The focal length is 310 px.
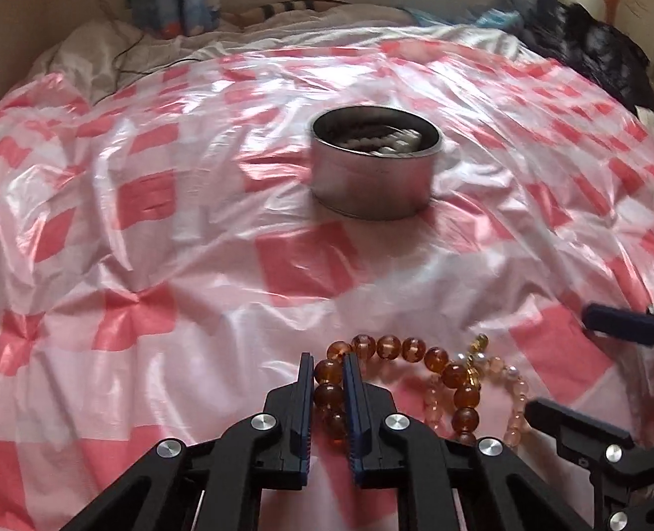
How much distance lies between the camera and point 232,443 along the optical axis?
0.212ft

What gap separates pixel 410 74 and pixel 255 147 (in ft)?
1.132

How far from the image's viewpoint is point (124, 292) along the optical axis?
16.9 centimetres

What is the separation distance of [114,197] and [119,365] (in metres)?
0.157

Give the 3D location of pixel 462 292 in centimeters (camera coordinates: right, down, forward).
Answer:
(7.4, 1.4, 15.7)

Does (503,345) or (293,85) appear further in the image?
(293,85)

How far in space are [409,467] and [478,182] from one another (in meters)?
0.225

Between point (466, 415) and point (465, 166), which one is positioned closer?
point (466, 415)

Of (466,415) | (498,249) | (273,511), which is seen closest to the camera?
(273,511)

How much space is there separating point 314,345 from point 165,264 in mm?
115

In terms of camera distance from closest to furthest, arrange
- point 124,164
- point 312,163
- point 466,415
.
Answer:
point 466,415 < point 312,163 < point 124,164

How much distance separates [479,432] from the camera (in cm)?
10.5

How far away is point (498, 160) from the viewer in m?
0.250

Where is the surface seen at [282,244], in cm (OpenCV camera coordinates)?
(-2.7, -1.3, 18.2)

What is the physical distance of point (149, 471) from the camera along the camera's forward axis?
0.050 meters

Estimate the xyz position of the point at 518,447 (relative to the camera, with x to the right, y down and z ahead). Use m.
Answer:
(0.084, 0.077, 0.096)

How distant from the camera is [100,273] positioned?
17.0 centimetres

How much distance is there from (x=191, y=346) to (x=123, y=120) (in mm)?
343

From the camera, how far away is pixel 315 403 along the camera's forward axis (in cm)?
11.2

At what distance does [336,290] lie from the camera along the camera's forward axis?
6.35 inches

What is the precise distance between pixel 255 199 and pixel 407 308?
0.129 m

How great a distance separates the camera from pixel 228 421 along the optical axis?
0.107 meters

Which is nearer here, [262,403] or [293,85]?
[262,403]
